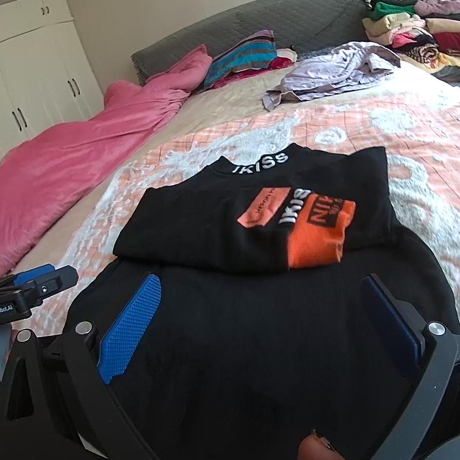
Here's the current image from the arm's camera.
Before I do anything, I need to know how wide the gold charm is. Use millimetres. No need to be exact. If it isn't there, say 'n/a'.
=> n/a
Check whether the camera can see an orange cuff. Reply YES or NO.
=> YES
